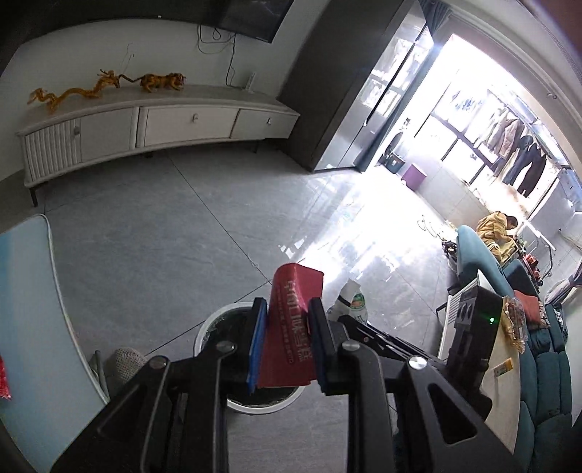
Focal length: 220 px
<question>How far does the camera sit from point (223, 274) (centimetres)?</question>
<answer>81.2</answer>
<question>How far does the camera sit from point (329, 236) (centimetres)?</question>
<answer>126.6</answer>
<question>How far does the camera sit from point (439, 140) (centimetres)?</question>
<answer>271.8</answer>
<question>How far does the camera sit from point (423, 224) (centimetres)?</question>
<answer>225.7</answer>
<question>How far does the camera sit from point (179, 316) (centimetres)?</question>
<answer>63.3</answer>
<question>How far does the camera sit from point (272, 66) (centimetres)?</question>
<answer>129.1</answer>
